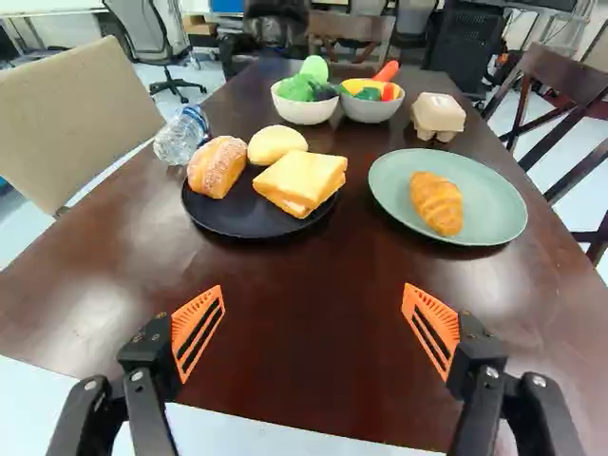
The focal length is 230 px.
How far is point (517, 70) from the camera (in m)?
0.79
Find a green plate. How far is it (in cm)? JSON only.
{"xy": [390, 196], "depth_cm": 37.6}
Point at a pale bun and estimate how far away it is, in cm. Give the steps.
Pixel: (276, 143)
Opposite edges: (247, 154), (299, 134)
Size in the image = √((299 − 247)² + (154 − 134)²) = 56 px
True size ≈ 10.2 cm
Distance = focal length × true size ÷ size in the image = 230 × 10.2 ÷ 56 = 41.9 cm
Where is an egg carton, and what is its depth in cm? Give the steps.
Pixel: (439, 117)
Opposite edges: (411, 114), (465, 120)
Size in the image = √((465 − 411)² + (120 − 114)²) = 54 px
True size ≈ 11.7 cm
Distance = focal length × true size ÷ size in the image = 230 × 11.7 ÷ 54 = 49.8 cm
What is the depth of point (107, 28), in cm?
302.8
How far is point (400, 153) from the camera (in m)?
0.46
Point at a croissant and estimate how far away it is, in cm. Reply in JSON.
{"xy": [439, 203], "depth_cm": 32.9}
